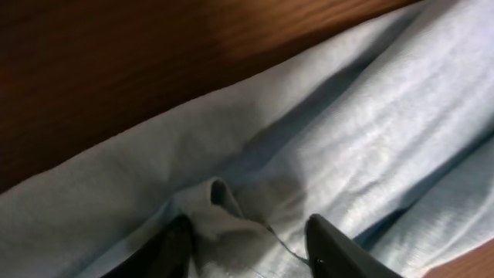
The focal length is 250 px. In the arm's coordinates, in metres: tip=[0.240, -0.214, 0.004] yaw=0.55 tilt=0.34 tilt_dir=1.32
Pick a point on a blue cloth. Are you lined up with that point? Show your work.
Blue cloth: pixel (224, 208)
Spot straight below the gripper: (245, 228)
Offset right in the image ~ -0.007 m
Offset up in the image ~ 0.007 m
Image right, in the arm's axes = (cos(yaw), sin(yaw)) = (cos(0.55), sin(0.55)) = (0.853, 0.523)
Image up, in the arm's axes = (-sin(yaw), cos(yaw)) = (-0.523, 0.853)
Move = offset right * image right + offset up * image up = -0.007 * (0.853, 0.523) + 0.007 * (-0.523, 0.853) = (-0.010, 0.002) m
New position = tip + move = (0.240, -0.214) + (-0.010, 0.002) = (0.230, -0.212) m
Distance to move = sqrt((-0.010)**2 + 0.002**2) = 0.010 m
Lined up (within 0.02 m)? 0.010 < 0.02, so yes
